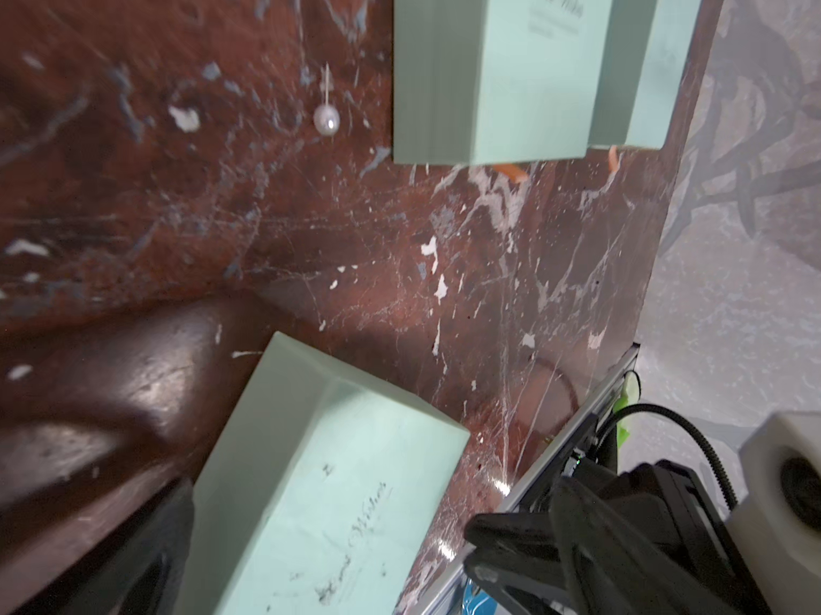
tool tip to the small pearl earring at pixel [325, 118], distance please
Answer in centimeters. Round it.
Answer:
Roughly 10 cm
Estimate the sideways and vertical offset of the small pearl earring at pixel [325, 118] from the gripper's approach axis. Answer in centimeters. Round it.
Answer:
Left: 1 cm / up: 8 cm
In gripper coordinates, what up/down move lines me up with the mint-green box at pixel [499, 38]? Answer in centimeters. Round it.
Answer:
Up: 10 cm
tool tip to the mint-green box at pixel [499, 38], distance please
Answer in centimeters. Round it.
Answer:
Roughly 12 cm
